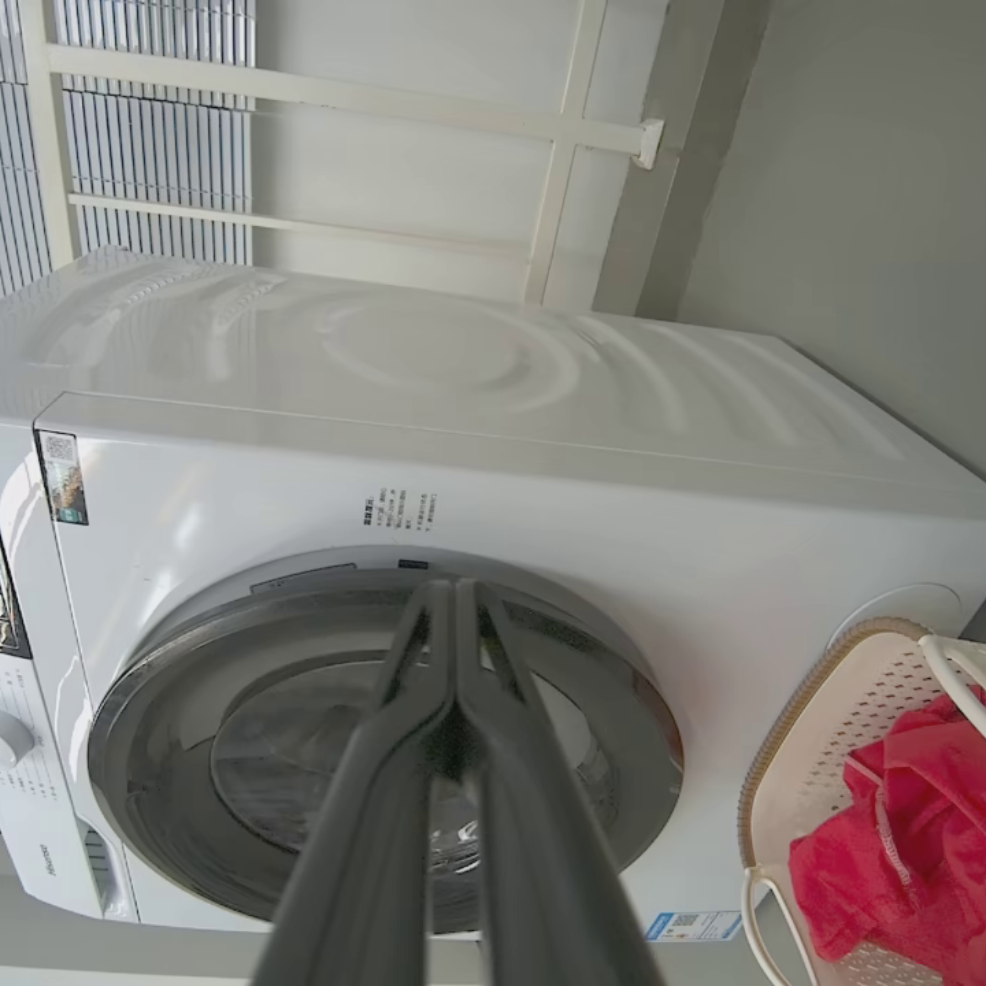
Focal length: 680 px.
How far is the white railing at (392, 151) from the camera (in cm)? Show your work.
True span: about 93.4 cm
Edge pixels: (37, 151), (656, 151)
Span in the image = 656 - 37 = 619 px
Distance from the camera = focal length * true span / span in the image = 680 * 93.4 / 619 = 102.6 cm
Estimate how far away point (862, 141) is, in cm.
65.9
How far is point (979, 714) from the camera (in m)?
0.347
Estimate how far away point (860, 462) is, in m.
0.483
